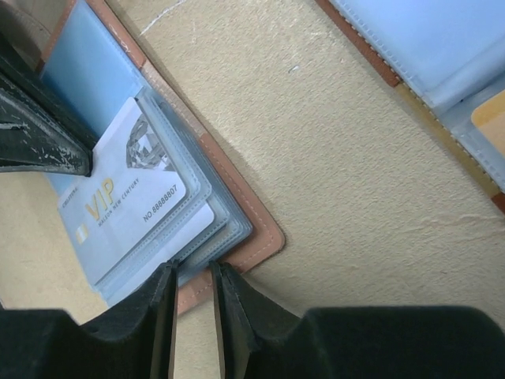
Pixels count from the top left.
- gripper advance to level with the white credit card marked VIP seen at [115, 203] (inches): 1.1
- gripper lateral delta to the white credit card marked VIP seen at [115, 203] (inches; count left as positive): 1.6
